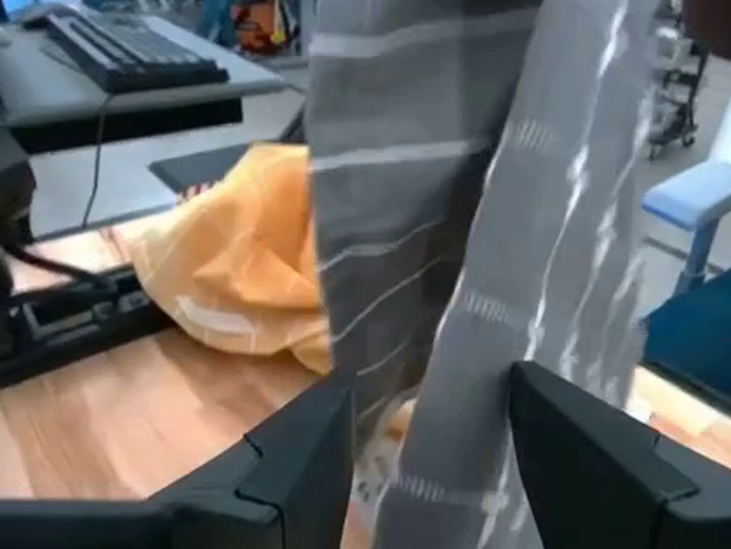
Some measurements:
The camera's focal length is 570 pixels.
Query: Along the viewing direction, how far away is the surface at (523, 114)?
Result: The surface at (523, 114) sits about 10.4 cm away.
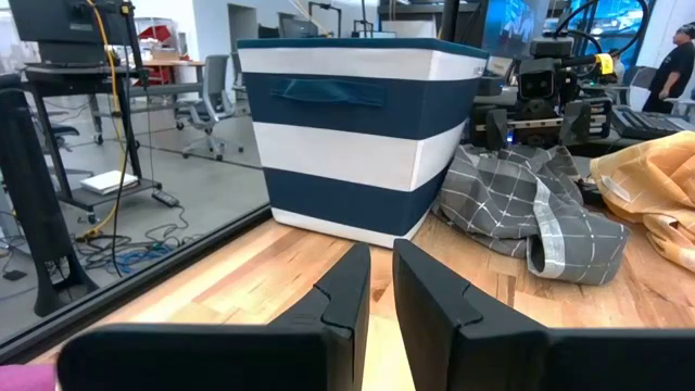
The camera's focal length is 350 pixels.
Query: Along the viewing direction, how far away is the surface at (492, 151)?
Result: The surface at (492, 151) sits about 55.8 cm away.
